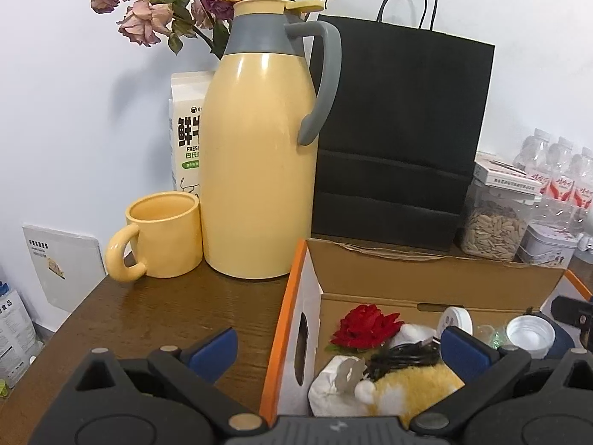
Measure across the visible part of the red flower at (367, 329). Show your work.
True size ≈ 4.0 cm
Edges: (361, 349), (376, 305)
Size in the image = √((376 - 361)² + (349 - 305)²) = 46 px
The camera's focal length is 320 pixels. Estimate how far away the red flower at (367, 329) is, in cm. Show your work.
Depth = focal length × true size / size in the image = 320 × 4.0 / 46 = 27.8 cm
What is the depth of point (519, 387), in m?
0.079
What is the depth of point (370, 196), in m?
0.456
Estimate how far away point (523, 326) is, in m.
0.216
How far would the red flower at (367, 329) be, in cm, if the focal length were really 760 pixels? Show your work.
Depth = focal length × true size / size in the image = 760 × 4.0 / 46 = 66.1 cm
